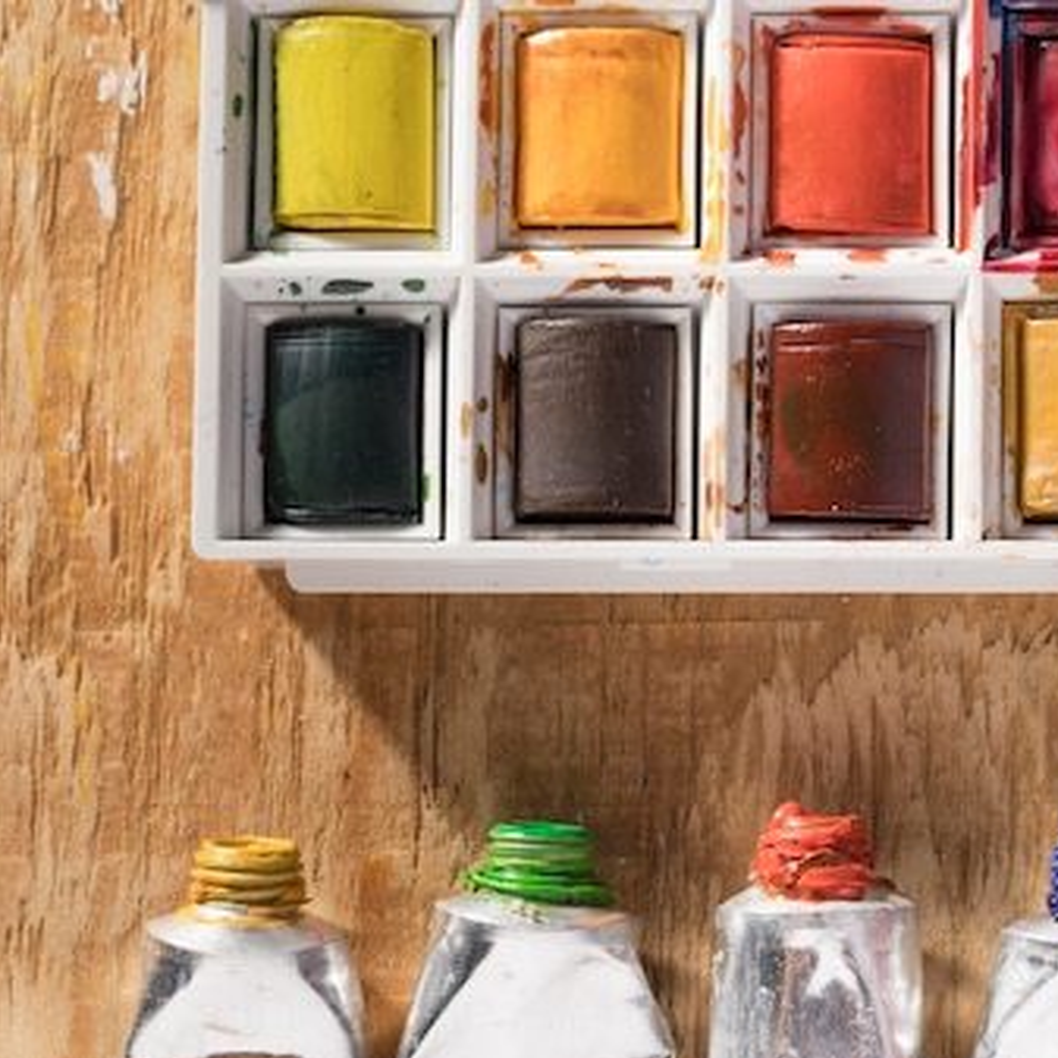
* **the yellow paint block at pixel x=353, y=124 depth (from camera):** 14.5 inches
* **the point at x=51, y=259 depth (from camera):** 15.5 inches
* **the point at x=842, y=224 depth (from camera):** 14.6 inches
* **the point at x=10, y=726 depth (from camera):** 15.4 inches
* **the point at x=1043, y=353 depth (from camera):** 14.5 inches
